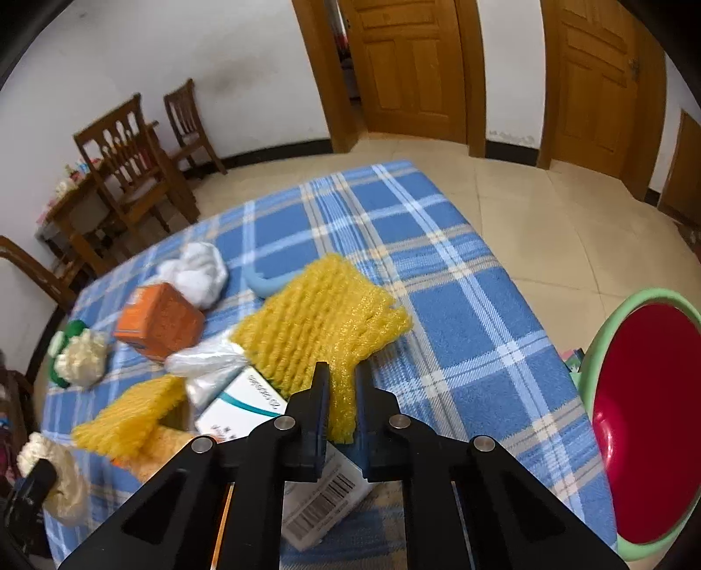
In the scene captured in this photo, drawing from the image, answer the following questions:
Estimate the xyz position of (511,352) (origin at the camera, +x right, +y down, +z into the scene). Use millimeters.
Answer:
(93, 29, 128)

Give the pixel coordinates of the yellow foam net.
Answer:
(324,320)

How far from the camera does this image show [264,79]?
49.97 inches

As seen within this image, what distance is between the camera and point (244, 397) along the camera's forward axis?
0.126m

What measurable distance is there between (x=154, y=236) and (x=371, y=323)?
2100 millimetres

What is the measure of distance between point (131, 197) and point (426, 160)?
1.656 metres

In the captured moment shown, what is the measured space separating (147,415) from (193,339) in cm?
7.3

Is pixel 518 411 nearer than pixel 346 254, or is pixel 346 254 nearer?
pixel 518 411

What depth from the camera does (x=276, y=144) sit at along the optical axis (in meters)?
1.710

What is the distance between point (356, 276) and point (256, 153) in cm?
210.5

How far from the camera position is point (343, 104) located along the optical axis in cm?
144.7

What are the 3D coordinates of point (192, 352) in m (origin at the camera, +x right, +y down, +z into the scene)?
(-0.088, 0.030, 0.136)

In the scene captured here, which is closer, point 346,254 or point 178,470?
point 178,470

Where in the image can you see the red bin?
(649, 395)

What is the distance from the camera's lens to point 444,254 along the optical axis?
183 mm

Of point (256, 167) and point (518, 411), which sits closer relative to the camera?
point (518, 411)

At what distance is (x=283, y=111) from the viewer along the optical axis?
4.814 feet

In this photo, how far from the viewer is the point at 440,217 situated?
0.208 meters

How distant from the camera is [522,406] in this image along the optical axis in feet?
0.358
